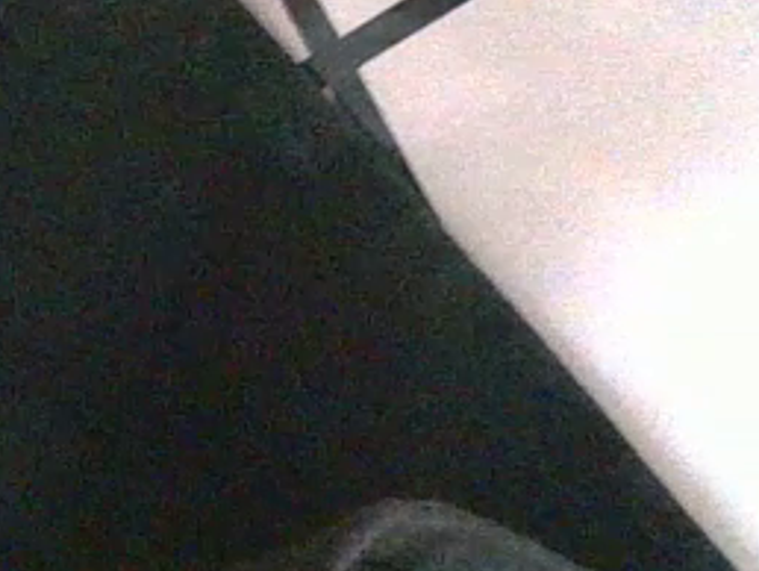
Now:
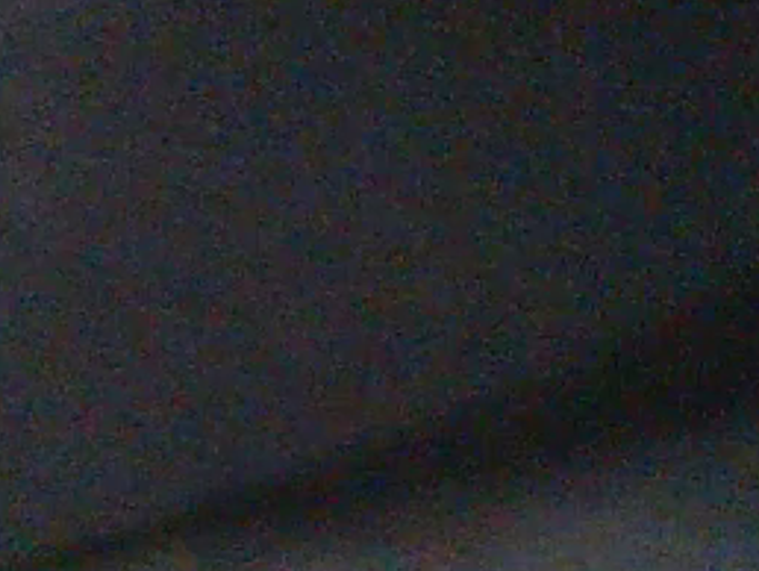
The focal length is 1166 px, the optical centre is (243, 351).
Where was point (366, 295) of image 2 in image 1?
out of view
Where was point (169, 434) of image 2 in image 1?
out of view
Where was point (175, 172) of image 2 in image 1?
out of view
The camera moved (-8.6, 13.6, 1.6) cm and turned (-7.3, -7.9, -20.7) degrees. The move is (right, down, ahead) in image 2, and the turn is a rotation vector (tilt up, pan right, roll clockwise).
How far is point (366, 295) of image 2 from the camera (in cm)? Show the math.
In image 1: out of view, so can't triangulate
Depth ≈ 18.0 cm
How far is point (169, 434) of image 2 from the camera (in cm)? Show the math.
In image 1: out of view, so can't triangulate
Depth ≈ 19.8 cm
